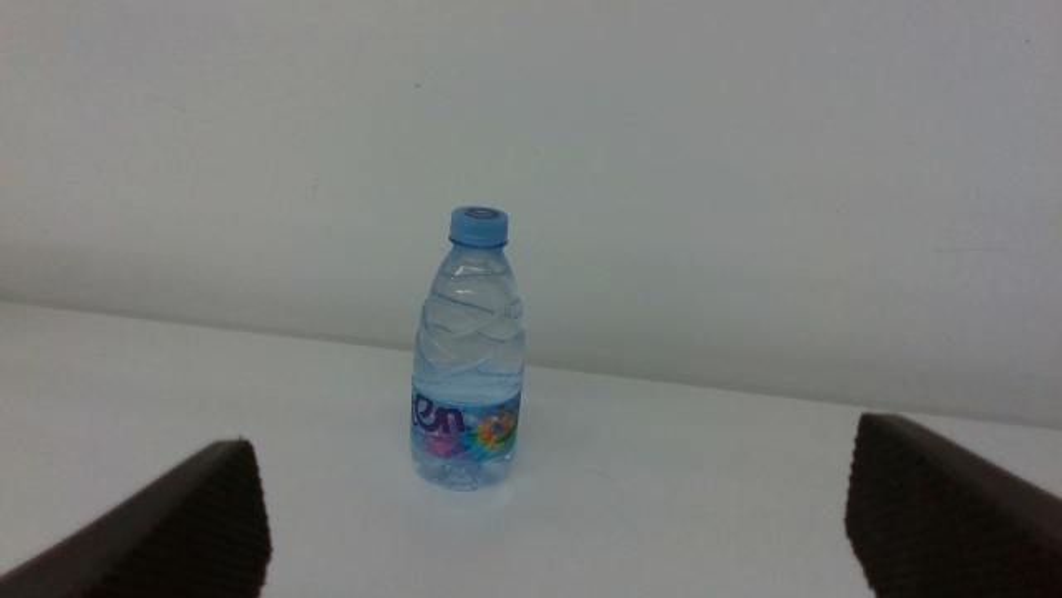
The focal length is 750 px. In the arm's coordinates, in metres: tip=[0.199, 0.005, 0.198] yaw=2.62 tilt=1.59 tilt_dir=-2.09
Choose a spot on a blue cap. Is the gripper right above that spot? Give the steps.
Blue cap: pixel (477, 223)
Where the gripper would land: below the image
Gap right in the image ≈ -0.032 m
Gap up in the image ≈ 0.284 m
Image right, in the arm's axes = (cos(yaw), sin(yaw)) = (cos(2.62), sin(2.62)) = (-0.867, 0.498)
Image up, in the arm's axes = (-sin(yaw), cos(yaw)) = (-0.498, -0.867)
Move = gap right × image right + gap up × image up = -0.032 × (-0.867, 0.498) + 0.284 × (-0.498, -0.867) = (-0.114, -0.262) m
Goal = tip + move = (0.199, 0.005) + (-0.114, -0.262) = (0.085, -0.257) m
Length of the move = √((-0.114)² + (-0.262)²) = 0.286 m
Lined up (within 0.02 m)? 0.286 ≥ 0.02, so no
